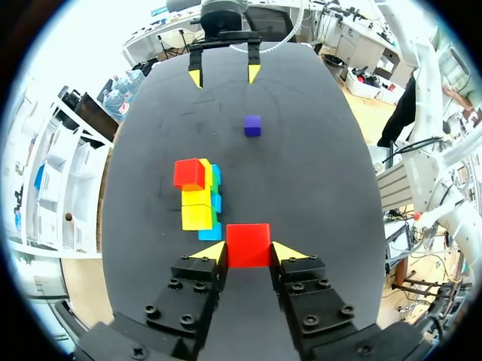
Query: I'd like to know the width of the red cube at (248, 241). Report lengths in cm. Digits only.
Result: 3.0
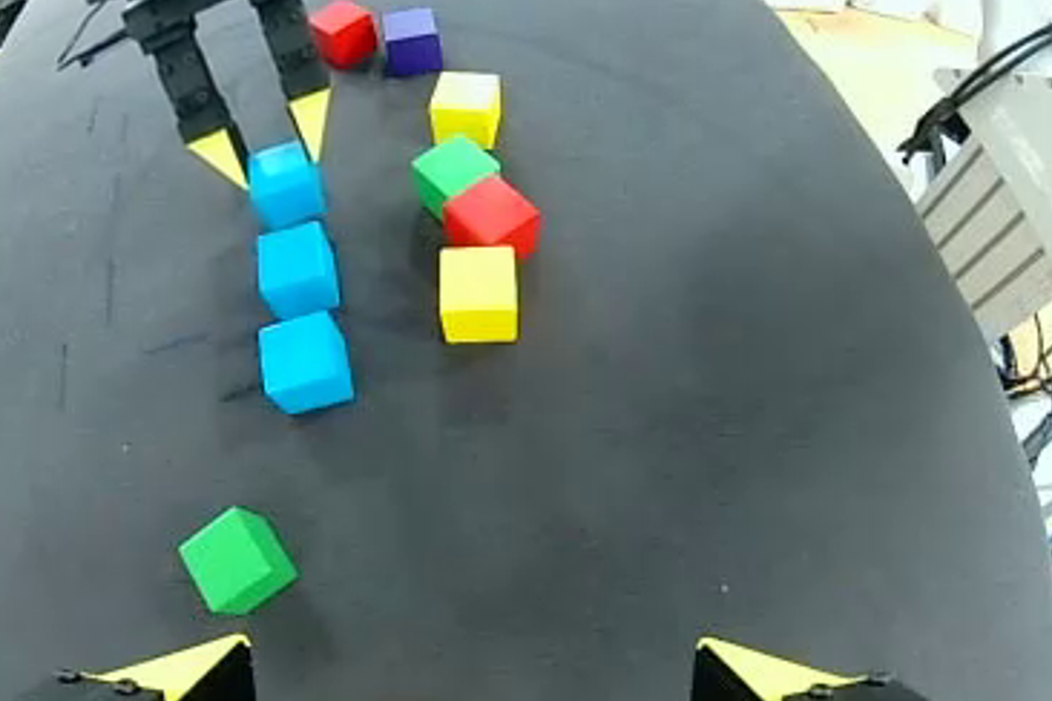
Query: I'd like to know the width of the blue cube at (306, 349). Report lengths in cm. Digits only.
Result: 3.5
